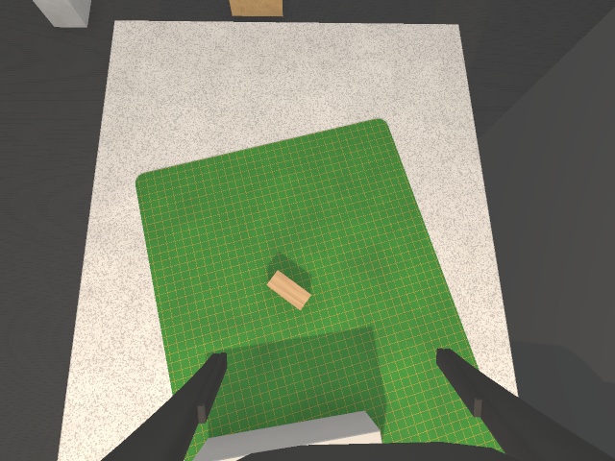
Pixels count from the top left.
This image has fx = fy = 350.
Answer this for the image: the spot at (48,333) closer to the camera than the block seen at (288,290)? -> nope
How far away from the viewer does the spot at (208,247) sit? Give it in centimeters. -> It's roughly 44.6 centimeters from the lens.
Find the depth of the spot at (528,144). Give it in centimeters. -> Approximately 74.0 centimeters.
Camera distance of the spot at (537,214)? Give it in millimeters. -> Its depth is about 718 millimeters.
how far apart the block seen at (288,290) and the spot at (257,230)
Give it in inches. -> 3.6 inches
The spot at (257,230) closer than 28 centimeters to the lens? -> nope
